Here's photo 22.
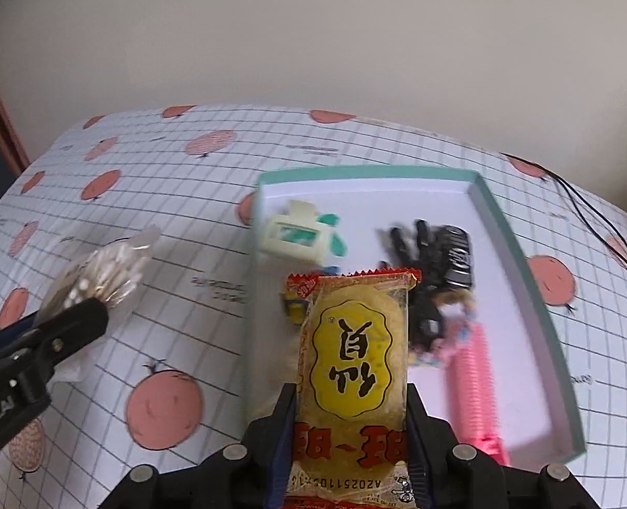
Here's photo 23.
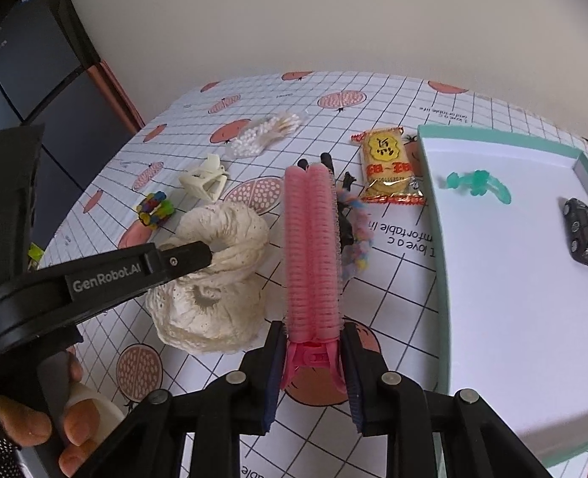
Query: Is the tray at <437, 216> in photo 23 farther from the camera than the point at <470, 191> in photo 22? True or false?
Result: false
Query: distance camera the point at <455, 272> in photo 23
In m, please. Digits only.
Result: 0.160
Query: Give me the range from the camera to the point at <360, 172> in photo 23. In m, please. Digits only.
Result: 0.246
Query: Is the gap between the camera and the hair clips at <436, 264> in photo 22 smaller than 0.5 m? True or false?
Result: true
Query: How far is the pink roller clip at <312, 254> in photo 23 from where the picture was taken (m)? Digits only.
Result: 0.111
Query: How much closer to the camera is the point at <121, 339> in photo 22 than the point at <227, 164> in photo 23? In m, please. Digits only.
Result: 0.087
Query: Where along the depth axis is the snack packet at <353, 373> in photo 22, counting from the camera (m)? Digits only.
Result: 0.100
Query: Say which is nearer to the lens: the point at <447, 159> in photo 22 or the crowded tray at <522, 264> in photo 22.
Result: crowded tray at <522, 264> in photo 22
